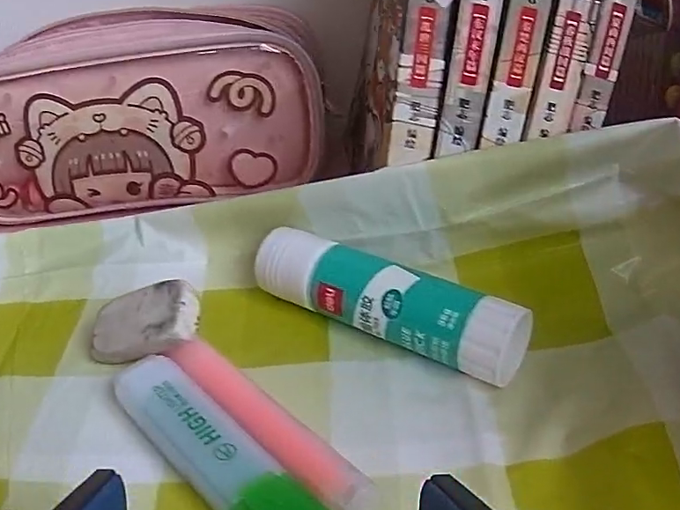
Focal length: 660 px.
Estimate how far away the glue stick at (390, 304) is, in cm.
24.0
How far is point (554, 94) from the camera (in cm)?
22.4
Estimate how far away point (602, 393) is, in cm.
20.9
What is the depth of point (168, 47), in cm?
30.6
